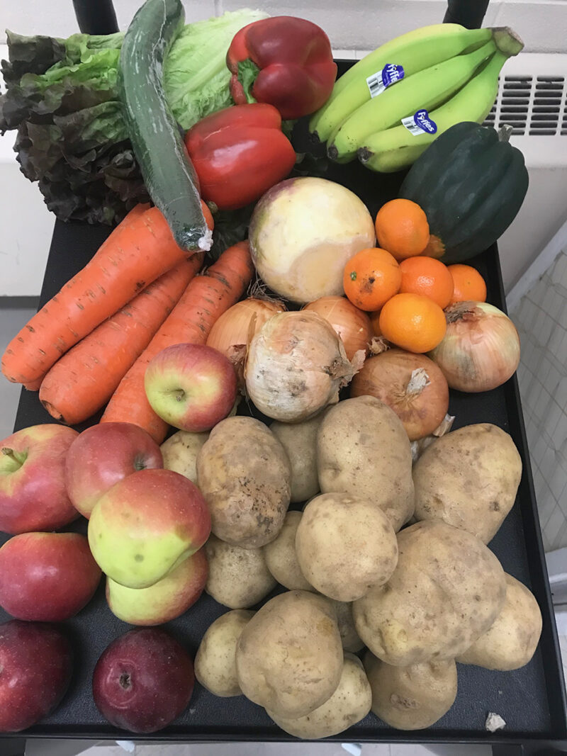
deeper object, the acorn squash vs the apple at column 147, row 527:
The acorn squash
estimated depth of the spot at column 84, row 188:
23.6 inches
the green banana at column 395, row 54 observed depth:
23.4 inches
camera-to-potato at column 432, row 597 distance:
15.9 inches
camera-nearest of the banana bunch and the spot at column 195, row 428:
The spot at column 195, row 428
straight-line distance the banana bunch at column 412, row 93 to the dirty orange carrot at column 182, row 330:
11.3 inches
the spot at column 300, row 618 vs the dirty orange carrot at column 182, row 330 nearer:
The spot at column 300, row 618
